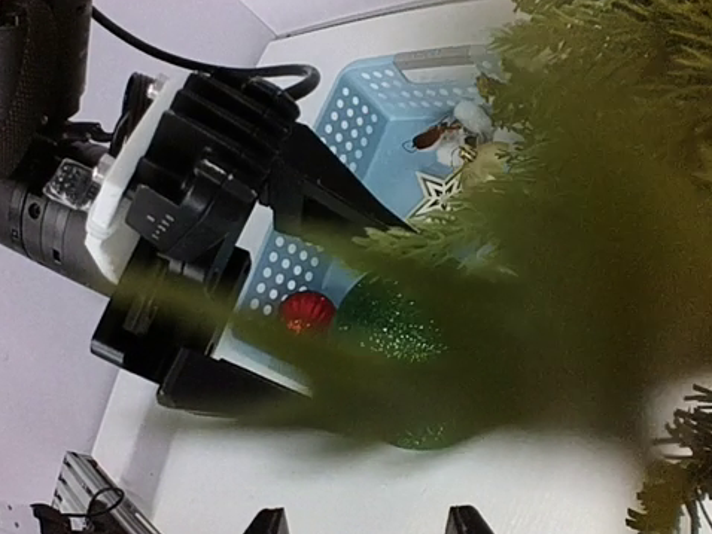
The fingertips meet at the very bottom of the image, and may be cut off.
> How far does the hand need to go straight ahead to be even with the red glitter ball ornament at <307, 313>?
About 31.1 cm.
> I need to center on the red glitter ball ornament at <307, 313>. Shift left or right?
It's left for the red glitter ball ornament at <307, 313>.
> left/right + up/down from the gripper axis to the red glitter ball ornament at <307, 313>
Aligning the claw with the red glitter ball ornament at <307, 313> in the tool frame takes 5.0 cm left and 13.7 cm down.
